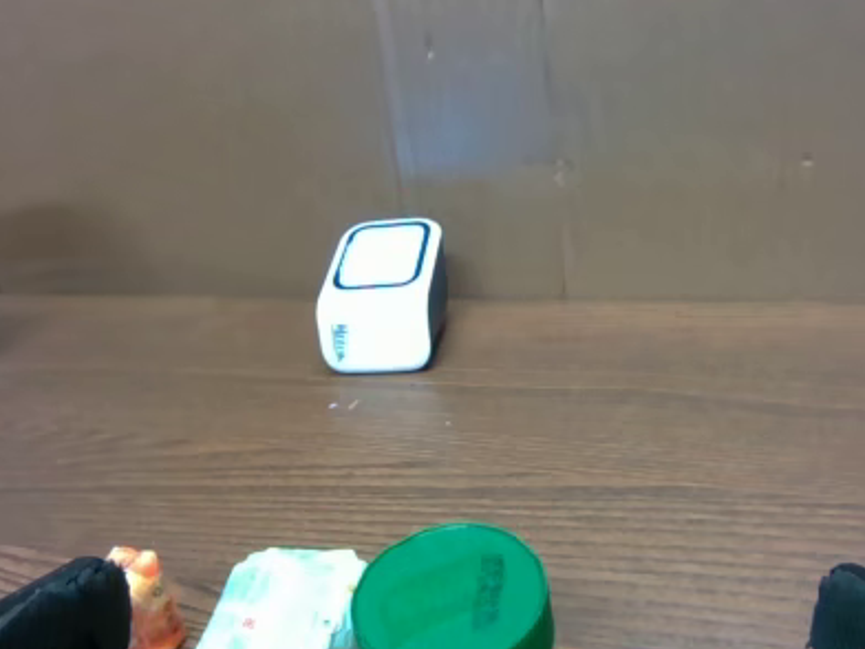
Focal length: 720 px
How far is the green-lidded jar from the end effector fingertips?
=> Approx. 0.142 meters.
